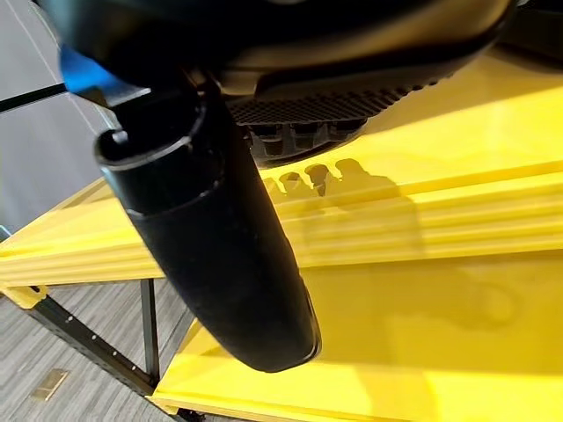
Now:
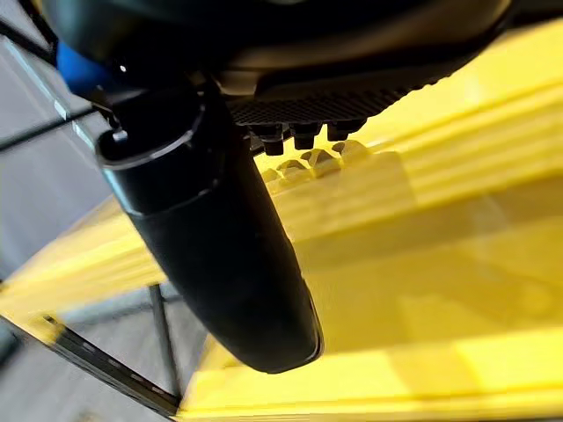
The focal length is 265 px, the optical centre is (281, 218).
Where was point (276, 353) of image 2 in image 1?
on the gripper
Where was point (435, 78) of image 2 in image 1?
on the gripper
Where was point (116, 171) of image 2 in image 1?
on the gripper
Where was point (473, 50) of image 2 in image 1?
on the gripper
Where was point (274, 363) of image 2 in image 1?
on the gripper
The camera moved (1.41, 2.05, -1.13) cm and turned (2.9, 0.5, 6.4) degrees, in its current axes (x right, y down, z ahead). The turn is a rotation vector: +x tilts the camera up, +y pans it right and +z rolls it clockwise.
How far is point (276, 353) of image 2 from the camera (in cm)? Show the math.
Same point in image 1: it moves with the camera, so can't triangulate
Depth by eye ≈ 8.3 cm
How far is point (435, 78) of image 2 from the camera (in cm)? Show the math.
Same point in image 1: it moves with the camera, so can't triangulate
Depth by eye ≈ 5.6 cm
